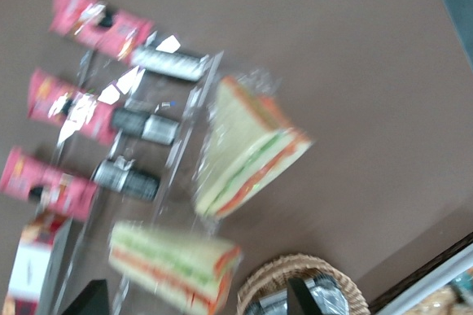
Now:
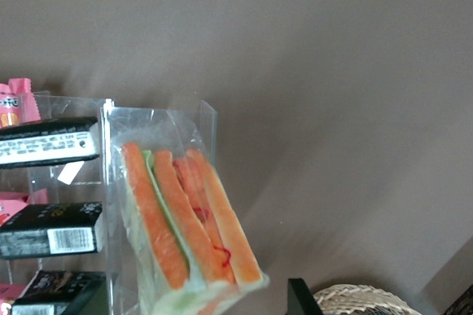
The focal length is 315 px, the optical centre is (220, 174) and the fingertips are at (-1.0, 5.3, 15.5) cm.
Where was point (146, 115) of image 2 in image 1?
[236, 62]
